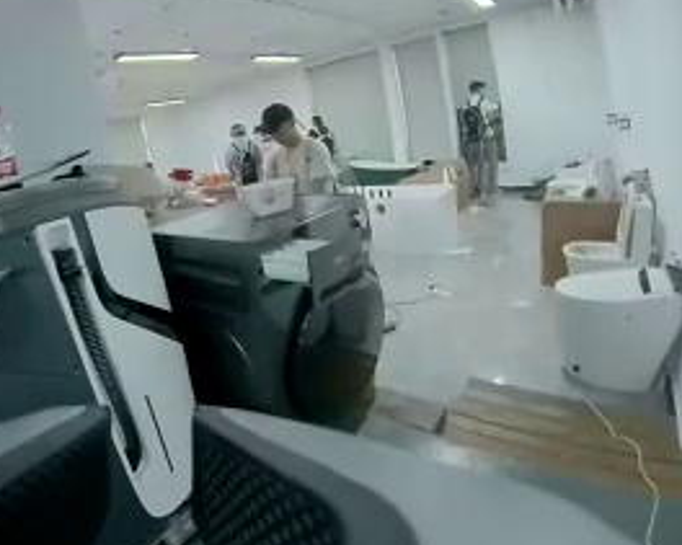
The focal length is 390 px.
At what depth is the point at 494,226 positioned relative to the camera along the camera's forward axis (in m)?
4.746

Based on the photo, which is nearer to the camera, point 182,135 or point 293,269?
point 293,269

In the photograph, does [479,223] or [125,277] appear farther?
[479,223]

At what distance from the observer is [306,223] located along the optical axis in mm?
1037

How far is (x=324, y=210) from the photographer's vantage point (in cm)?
114.9

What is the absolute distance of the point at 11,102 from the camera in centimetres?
127.0

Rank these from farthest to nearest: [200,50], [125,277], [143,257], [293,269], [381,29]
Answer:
[381,29] → [200,50] → [293,269] → [143,257] → [125,277]

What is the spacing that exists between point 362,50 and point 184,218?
4.768 meters

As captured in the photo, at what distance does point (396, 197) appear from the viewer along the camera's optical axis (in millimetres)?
3929

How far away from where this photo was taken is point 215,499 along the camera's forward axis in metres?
0.095

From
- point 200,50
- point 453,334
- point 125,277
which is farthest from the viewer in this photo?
point 200,50

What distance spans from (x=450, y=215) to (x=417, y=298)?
114.5 cm

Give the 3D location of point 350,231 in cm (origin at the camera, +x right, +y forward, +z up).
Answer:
(2.9, 123.9, 12.4)

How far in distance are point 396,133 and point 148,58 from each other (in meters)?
3.433

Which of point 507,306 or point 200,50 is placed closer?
point 507,306

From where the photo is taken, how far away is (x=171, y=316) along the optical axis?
89.1 centimetres

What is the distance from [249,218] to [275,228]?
0.676 ft

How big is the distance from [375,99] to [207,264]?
4.908m

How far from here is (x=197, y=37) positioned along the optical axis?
414.0 centimetres

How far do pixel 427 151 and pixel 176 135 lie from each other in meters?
3.512

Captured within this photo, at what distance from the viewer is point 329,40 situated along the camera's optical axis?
16.154ft

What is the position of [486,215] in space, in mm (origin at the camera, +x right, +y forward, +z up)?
(1824, 5159, 655)

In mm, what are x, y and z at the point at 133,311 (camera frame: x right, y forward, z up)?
(-403, 707, -89)
